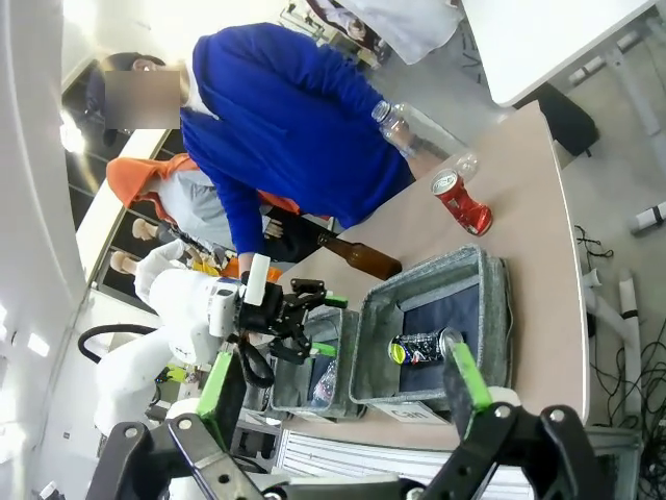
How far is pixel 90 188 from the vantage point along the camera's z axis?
5.283 m

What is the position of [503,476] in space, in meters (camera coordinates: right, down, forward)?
(0.287, 0.370, 0.520)

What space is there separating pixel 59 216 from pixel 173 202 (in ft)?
8.441

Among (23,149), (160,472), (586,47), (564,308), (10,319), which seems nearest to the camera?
(160,472)

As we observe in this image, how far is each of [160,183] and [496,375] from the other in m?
1.527

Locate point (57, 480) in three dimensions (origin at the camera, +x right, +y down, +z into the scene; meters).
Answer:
(-3.972, 3.206, 3.675)

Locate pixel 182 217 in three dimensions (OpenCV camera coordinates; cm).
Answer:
(-67.7, -18.1, 159.3)

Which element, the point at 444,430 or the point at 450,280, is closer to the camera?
the point at 444,430

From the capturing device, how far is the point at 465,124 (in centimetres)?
213.0

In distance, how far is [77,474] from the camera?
388.5cm

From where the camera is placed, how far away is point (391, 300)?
2.356 ft

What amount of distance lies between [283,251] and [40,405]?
474.2 centimetres

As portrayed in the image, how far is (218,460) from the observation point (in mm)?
80

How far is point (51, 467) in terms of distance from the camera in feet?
12.217

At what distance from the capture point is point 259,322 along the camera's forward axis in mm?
581

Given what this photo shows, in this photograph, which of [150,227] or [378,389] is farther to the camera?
[150,227]

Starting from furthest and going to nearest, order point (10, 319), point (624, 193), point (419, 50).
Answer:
point (10, 319), point (419, 50), point (624, 193)

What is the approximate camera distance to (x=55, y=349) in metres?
4.228

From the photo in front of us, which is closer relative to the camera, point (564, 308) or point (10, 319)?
point (564, 308)

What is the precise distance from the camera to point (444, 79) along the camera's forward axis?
8.356 feet

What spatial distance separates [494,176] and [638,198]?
87.6 centimetres

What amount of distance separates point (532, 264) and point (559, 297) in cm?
7.6

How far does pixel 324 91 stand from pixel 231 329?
0.559 meters
